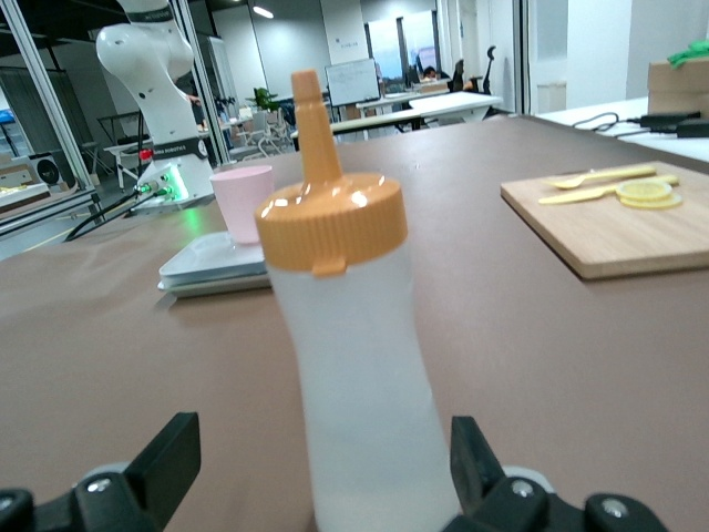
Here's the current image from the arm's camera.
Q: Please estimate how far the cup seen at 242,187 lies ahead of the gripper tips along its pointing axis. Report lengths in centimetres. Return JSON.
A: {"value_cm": 34.1}
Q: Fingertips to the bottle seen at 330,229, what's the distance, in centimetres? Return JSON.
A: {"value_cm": 8.0}
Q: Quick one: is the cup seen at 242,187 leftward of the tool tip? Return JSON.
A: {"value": true}
